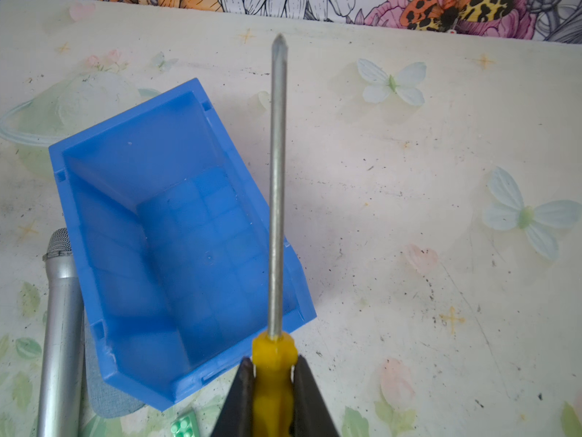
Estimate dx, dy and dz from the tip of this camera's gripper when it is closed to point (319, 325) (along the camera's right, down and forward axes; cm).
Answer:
(3.9, 5.7, 17.9)

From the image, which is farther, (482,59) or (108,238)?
(482,59)

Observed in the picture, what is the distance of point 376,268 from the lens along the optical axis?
0.293m

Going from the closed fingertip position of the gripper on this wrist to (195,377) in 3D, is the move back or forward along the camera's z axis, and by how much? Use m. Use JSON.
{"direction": "forward", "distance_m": 0.109}

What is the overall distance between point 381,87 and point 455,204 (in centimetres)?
19.1

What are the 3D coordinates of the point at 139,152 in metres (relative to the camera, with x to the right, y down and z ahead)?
(-0.166, -0.067, 0.258)

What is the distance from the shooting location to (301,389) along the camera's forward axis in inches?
2.75

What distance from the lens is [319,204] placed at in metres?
0.318

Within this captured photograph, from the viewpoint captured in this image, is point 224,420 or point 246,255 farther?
point 246,255

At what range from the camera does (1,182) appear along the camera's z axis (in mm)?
320

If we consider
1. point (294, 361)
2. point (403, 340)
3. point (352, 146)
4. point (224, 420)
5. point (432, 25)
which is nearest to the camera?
point (224, 420)

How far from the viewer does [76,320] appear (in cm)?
24.4

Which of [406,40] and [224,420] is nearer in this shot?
[224,420]

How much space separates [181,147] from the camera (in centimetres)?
28.3

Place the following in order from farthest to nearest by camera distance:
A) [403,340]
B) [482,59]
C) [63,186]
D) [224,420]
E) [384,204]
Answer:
[482,59] → [384,204] → [403,340] → [63,186] → [224,420]

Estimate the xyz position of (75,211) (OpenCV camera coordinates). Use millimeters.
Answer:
(-179, -6, 191)

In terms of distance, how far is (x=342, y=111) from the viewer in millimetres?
368

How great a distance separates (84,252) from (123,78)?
32.8cm

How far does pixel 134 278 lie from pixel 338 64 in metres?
0.397

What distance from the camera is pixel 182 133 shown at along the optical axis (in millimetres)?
268

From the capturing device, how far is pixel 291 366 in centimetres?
8.4

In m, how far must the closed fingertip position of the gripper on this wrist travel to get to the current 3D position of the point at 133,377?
0.139

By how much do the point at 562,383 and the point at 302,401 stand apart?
1.156ft

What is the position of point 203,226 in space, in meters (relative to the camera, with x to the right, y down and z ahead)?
(-0.112, 0.010, 0.301)

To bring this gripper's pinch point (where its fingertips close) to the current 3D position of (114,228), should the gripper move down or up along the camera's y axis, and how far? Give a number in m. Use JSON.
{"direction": "up", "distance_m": 0.045}

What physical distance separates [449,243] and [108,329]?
0.353m

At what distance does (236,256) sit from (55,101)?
382mm
